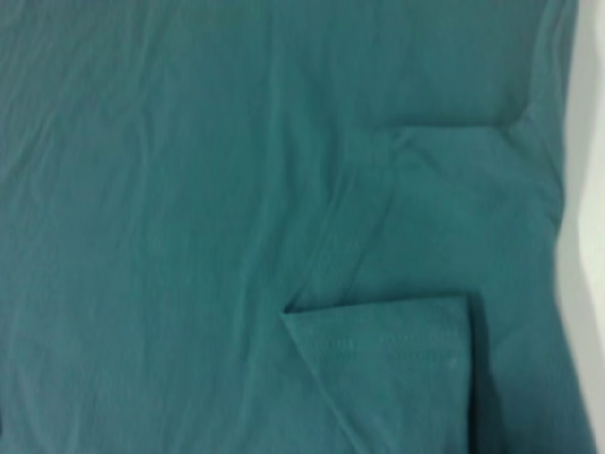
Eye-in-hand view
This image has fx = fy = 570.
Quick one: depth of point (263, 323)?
about 264 millimeters
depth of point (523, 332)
about 215 millimeters
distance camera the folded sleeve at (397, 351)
about 233 millimeters
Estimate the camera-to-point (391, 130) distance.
about 262 millimeters
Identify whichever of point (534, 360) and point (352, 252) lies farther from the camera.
point (352, 252)
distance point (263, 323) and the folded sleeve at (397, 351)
about 65 millimeters
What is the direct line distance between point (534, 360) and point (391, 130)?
about 115 millimeters
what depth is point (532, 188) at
about 223 millimeters
